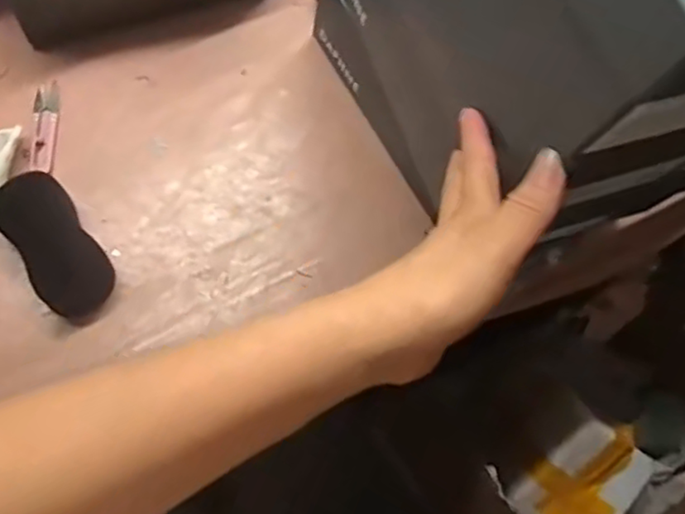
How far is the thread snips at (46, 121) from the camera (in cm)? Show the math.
Edges: (50, 80), (41, 172)
Physical size ≈ 8.8 cm
Apparent size = √((50 − 41)² + (172 − 80)²) = 92 px
Focal length ≈ 650 px
Depth = focal length × physical size ÷ apparent size = 650 × 8.8 ÷ 92 = 62.2 cm
